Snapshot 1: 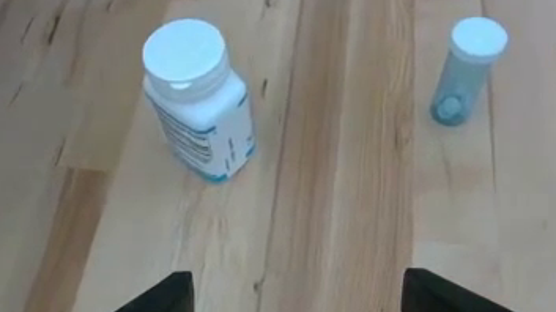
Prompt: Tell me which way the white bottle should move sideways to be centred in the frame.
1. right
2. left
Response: 1. right

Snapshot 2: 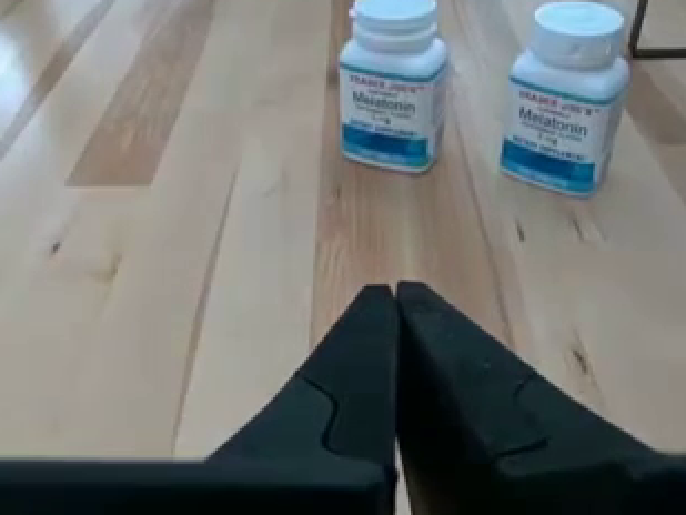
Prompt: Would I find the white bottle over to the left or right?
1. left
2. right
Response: 2. right

